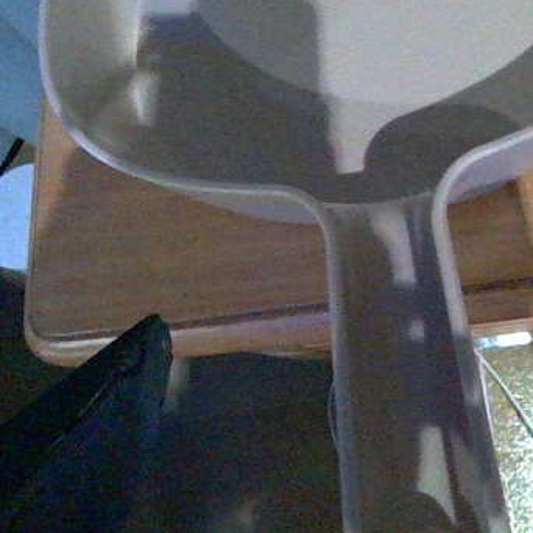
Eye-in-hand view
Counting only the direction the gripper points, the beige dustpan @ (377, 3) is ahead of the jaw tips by 0.178 metres.
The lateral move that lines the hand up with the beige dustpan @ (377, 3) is 0.002 metres left.
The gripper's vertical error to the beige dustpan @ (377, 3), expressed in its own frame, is 0.018 metres up.
